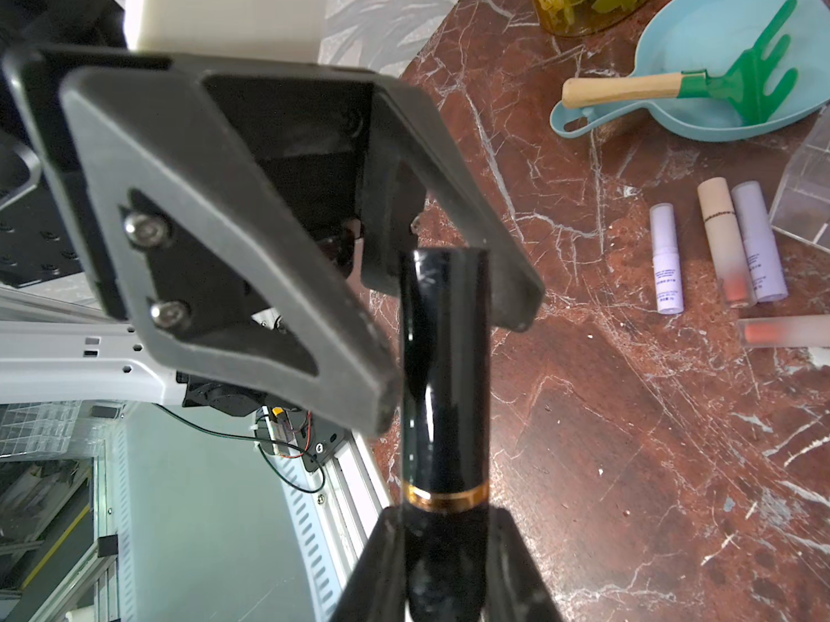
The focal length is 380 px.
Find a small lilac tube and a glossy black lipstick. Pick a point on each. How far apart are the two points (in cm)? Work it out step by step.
Small lilac tube: pixel (665, 259), depth ≈ 28.8 cm
Glossy black lipstick: pixel (444, 375), depth ≈ 7.6 cm
Offset in the image plane ≈ 17.5 cm
Depth offset = 28.8 - 7.6 = 21.2 cm
Distance = sqrt(offset in the image plane^2 + depth offset^2) = sqrt(17.5^2 + 21.2^2) = 27.5 cm
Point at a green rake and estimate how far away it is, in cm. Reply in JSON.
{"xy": [757, 76], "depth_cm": 28.9}
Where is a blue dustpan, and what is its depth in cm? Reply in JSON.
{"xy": [692, 41], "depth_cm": 33.2}
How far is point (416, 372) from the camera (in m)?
0.08
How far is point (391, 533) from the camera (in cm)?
8.1
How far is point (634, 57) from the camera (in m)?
0.36
